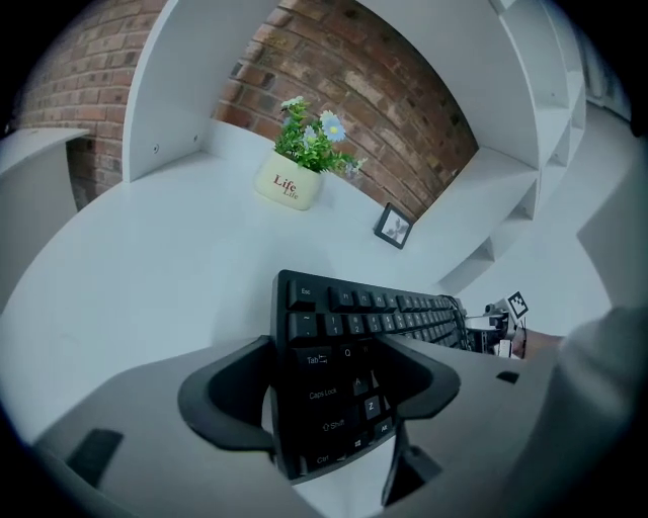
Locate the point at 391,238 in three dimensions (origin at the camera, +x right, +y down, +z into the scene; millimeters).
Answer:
(234, -70, 500)

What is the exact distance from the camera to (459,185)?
38.4 cm

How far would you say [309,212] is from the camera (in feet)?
1.005

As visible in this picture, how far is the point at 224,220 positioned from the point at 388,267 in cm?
33.0

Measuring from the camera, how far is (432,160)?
1.399ft

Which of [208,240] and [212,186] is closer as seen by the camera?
[208,240]

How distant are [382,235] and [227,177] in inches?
17.60

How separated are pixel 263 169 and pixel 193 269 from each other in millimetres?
203

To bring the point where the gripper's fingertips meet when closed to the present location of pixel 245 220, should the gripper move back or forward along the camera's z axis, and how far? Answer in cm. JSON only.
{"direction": "forward", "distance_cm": 7.9}

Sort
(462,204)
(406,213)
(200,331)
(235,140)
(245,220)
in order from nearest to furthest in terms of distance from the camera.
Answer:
(200,331) → (245,220) → (235,140) → (462,204) → (406,213)

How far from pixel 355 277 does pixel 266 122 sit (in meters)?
0.440

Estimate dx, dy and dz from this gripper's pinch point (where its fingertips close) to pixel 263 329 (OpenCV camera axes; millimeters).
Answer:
(-58, 7, 8)

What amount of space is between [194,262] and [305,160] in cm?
21.2

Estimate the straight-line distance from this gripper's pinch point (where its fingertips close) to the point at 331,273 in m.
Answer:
0.106

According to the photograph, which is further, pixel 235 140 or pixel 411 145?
pixel 411 145

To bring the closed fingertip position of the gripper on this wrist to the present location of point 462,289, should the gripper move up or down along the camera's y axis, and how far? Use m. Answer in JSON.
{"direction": "down", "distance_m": 0.080}

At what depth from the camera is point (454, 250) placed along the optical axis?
37.3 centimetres

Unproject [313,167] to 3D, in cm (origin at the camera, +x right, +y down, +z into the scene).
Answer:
(-1.8, -16.0, 24.5)

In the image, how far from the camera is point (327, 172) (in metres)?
0.366

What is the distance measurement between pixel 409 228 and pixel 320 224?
0.396 meters

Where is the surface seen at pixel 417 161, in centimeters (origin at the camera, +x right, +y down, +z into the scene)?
(32.8, -33.9, 43.0)

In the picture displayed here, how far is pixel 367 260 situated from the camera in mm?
300

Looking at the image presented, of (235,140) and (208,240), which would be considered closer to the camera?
(208,240)

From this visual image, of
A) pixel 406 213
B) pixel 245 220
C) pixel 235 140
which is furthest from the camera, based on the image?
pixel 406 213

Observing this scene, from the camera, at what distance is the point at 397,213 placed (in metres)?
0.475

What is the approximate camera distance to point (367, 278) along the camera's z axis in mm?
252

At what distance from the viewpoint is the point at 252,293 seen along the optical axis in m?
0.133
